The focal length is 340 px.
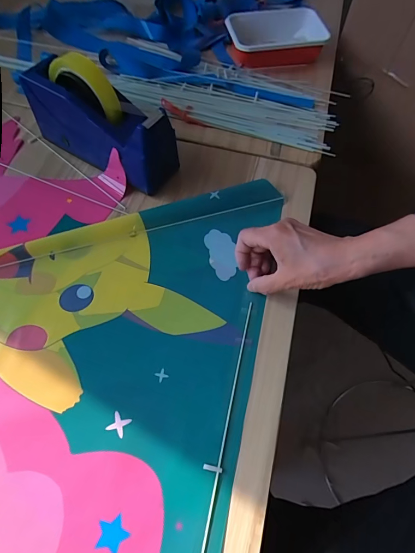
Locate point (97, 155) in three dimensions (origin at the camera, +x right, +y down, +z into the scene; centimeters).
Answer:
(-14.7, -16.2, 45.0)

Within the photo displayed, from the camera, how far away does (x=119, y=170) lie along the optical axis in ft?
1.453

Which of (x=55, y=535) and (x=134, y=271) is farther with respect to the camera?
(x=134, y=271)

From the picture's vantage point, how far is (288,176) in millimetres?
511

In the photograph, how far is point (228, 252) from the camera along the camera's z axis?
41.9 cm

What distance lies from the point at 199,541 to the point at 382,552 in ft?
0.528

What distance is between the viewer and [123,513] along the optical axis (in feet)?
0.944

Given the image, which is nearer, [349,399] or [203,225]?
[203,225]

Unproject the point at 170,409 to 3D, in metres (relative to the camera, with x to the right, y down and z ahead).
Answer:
(-0.037, 0.130, 0.330)

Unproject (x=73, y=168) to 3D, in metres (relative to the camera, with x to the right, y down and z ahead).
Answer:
(-0.190, -0.154, 0.479)

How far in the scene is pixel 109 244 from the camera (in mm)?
414

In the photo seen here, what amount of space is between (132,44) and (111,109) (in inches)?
12.23

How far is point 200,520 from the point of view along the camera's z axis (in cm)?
28.8

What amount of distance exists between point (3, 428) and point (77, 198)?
0.277m

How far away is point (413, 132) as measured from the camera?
638mm

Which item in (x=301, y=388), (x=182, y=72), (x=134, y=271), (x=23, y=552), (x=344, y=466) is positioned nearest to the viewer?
(x=23, y=552)

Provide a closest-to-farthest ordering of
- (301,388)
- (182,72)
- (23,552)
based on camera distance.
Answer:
(23,552) → (182,72) → (301,388)

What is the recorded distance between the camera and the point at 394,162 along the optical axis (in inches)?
27.61

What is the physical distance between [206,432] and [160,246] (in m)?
0.217

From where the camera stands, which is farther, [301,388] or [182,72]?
[301,388]

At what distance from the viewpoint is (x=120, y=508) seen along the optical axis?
0.950 ft

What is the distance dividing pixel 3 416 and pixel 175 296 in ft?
0.668

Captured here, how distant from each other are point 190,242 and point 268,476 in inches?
10.39
